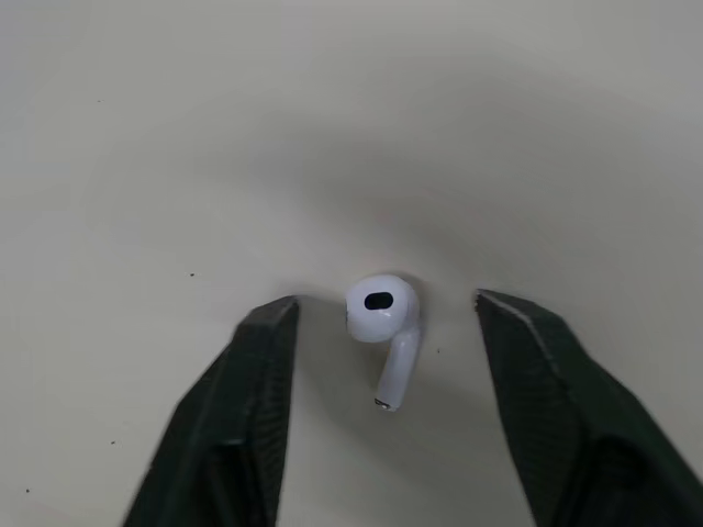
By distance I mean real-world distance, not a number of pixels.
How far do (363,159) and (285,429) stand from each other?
0.066m

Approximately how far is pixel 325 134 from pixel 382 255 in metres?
0.034

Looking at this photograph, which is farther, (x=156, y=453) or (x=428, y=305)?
(x=428, y=305)

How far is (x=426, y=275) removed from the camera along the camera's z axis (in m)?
0.107

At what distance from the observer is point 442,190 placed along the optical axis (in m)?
0.108

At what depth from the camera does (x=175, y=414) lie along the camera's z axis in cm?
6.6

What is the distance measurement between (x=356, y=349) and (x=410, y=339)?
0.014 metres

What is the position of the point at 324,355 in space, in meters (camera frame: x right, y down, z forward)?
(-0.007, 0.022, 0.107)

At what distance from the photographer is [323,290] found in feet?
0.355

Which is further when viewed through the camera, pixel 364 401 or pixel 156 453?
pixel 364 401

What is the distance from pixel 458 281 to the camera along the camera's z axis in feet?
0.350

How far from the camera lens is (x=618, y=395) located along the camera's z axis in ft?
0.212

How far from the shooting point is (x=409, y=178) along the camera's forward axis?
10.8 cm

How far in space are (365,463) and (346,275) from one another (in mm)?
47

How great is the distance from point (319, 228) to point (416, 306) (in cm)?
3.1

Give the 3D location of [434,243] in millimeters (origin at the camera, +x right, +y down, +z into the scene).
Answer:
(20, -6, 107)

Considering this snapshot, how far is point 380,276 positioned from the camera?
10.6 cm

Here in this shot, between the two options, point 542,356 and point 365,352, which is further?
point 365,352

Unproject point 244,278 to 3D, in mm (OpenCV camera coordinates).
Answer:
(-28, 3, 109)

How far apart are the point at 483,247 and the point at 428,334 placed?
0.084 feet

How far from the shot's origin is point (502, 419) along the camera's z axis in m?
0.088
